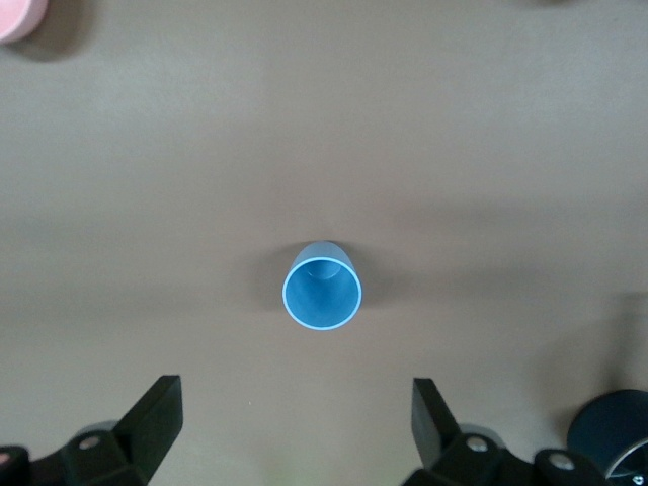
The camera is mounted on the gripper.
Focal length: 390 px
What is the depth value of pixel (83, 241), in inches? About 18.9 in.
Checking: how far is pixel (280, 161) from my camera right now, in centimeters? About 45.4 cm.
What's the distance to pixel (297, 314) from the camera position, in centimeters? About 40.1 cm.
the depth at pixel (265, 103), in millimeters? About 436 mm.
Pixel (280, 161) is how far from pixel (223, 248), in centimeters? About 12.9 cm.
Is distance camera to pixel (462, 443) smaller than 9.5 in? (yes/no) Yes.
